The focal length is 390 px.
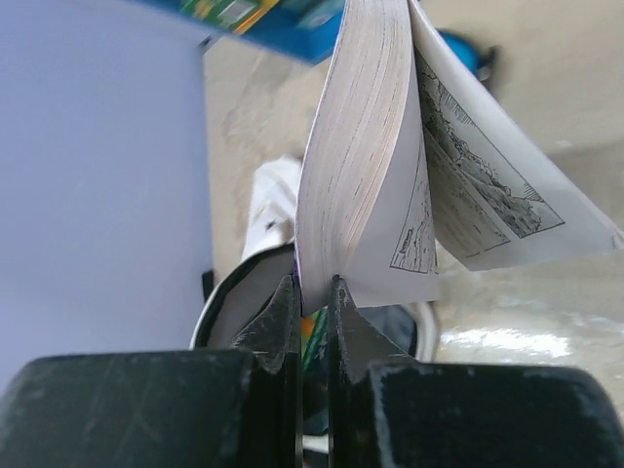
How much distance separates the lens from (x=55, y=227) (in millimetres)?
665

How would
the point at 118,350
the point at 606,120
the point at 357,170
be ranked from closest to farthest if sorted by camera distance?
the point at 357,170
the point at 606,120
the point at 118,350

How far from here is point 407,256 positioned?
0.522 ft

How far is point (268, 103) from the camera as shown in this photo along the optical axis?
66.3 cm

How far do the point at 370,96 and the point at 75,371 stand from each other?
127 millimetres

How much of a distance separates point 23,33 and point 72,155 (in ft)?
0.703

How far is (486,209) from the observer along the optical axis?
0.591 ft

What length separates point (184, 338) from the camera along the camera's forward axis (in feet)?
2.646

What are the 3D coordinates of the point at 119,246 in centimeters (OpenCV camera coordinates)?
(-38.5, 1.2, 73.2)

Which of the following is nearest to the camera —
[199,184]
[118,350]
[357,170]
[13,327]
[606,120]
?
[357,170]

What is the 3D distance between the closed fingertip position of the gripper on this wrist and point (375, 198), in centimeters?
4.1

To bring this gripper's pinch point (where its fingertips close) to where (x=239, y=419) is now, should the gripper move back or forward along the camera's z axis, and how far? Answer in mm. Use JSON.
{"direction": "back", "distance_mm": 115}

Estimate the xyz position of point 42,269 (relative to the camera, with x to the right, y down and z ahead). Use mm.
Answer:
(-475, 50, 649)

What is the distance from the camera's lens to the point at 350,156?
13.8 cm

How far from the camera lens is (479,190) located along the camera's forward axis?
174mm

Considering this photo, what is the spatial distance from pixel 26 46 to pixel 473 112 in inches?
32.06

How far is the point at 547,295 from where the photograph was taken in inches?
13.69

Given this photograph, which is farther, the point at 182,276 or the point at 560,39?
the point at 182,276

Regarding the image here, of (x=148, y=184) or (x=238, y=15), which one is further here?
(x=148, y=184)

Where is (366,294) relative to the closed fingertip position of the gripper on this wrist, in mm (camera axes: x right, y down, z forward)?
(20, 4, 5)

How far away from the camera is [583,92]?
1.059 ft

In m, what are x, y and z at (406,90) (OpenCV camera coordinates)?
(0.031, -0.054, 0.139)

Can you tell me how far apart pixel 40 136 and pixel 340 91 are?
0.735 m

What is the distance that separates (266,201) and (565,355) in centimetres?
40.8

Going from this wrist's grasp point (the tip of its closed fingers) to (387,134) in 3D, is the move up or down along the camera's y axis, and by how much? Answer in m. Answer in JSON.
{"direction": "up", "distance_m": 0.057}

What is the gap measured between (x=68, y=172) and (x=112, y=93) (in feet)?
0.594

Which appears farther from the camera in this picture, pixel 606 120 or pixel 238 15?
pixel 238 15
